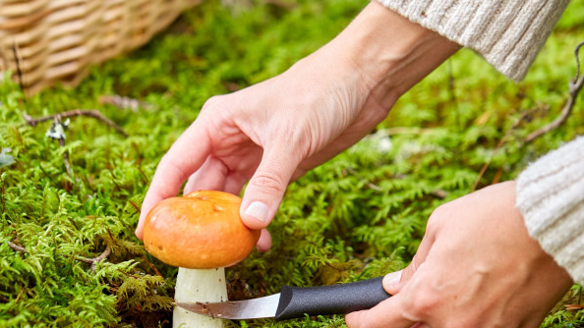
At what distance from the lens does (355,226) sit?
8.77ft

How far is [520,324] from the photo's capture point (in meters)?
1.74

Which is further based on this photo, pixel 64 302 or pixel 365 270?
pixel 365 270

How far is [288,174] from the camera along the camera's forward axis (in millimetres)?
2080

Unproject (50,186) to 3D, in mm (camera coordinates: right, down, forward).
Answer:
(-743, 68, 2304)

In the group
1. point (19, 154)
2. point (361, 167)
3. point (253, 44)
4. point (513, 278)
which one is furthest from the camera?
point (253, 44)

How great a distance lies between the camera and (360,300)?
1915mm

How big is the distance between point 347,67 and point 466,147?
104cm

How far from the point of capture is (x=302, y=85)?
218 centimetres

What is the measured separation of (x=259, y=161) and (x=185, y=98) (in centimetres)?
97

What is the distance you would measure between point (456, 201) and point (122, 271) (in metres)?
0.93

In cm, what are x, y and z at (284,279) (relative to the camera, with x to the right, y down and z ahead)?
(-2, 36, 227)

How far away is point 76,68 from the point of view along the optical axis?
3289mm

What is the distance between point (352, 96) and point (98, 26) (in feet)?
5.01

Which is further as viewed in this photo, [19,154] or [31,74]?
[31,74]

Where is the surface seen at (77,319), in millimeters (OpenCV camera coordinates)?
(-534, 388, 1855)

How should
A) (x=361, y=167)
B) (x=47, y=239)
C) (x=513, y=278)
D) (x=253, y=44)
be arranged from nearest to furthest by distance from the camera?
(x=513, y=278) < (x=47, y=239) < (x=361, y=167) < (x=253, y=44)

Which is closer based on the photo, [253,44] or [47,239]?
[47,239]

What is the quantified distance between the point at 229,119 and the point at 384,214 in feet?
2.47

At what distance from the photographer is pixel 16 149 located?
2.38m

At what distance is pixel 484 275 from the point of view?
165cm

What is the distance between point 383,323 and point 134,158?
47.5 inches

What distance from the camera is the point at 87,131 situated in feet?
9.31
